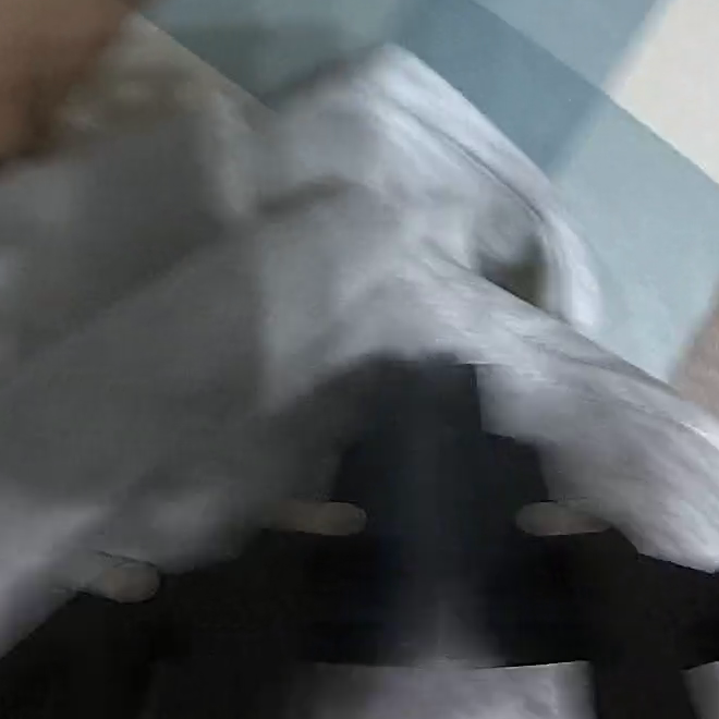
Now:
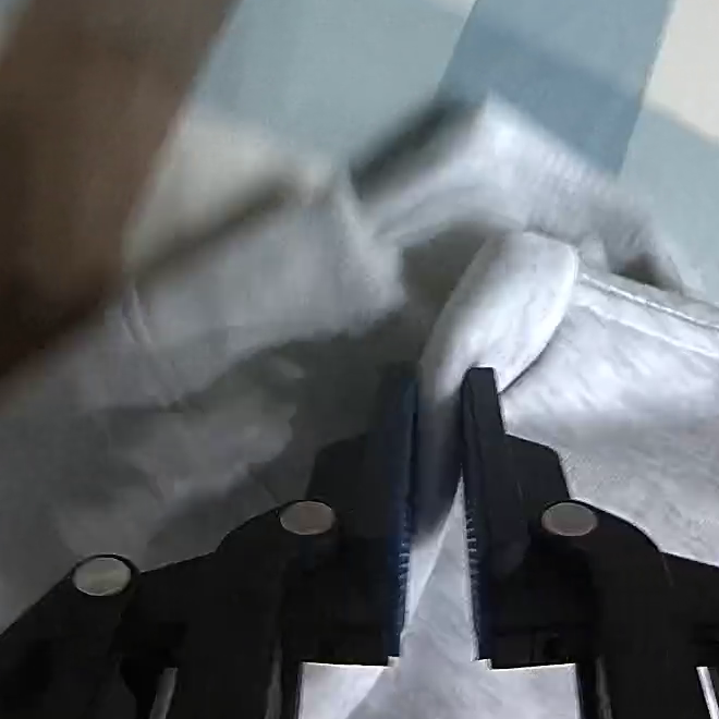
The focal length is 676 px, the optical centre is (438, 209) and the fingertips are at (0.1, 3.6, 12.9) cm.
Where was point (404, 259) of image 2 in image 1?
[256, 181]
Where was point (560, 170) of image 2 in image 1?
[456, 135]
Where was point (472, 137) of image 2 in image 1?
[358, 81]
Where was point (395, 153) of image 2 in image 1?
[294, 86]
